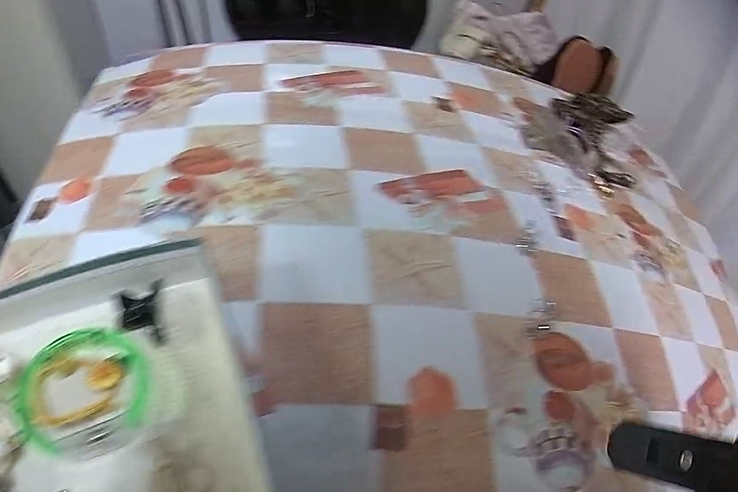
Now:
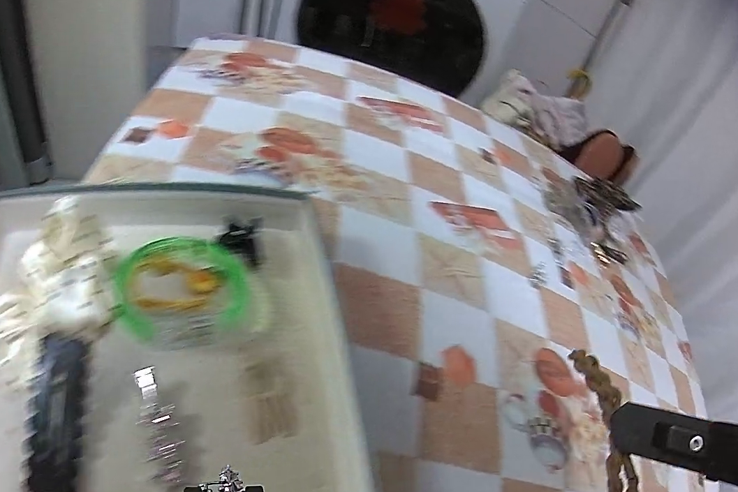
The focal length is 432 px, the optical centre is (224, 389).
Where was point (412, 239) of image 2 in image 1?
[357, 241]
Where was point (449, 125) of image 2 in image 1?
[392, 81]
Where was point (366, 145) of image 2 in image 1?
[293, 137]
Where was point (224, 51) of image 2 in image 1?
[128, 77]
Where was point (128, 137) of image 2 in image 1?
[31, 215]
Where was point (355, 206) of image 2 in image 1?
[282, 221]
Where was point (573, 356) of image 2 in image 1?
[586, 330]
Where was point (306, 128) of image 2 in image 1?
[220, 139]
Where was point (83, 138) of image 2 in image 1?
hidden
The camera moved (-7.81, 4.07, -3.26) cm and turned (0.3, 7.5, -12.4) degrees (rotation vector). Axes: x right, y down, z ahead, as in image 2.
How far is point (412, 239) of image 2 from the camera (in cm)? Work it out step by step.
In image 1: (357, 241)
Lens distortion: too large to triangulate
Estimated depth: about 30.3 cm
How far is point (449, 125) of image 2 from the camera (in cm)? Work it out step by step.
In image 1: (392, 81)
Lens distortion: too large to triangulate
Estimated depth: about 39.5 cm
